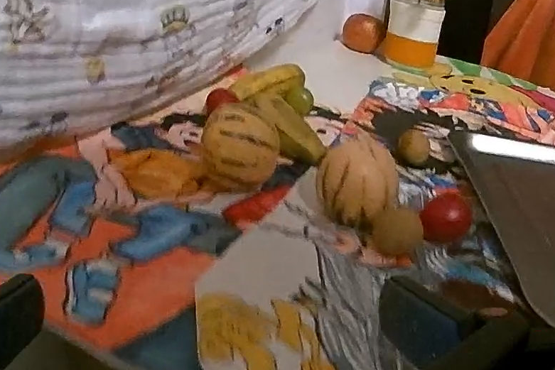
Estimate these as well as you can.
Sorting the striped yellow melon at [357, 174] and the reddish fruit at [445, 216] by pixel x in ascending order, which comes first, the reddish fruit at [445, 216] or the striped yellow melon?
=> the striped yellow melon
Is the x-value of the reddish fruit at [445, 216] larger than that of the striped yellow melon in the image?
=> yes
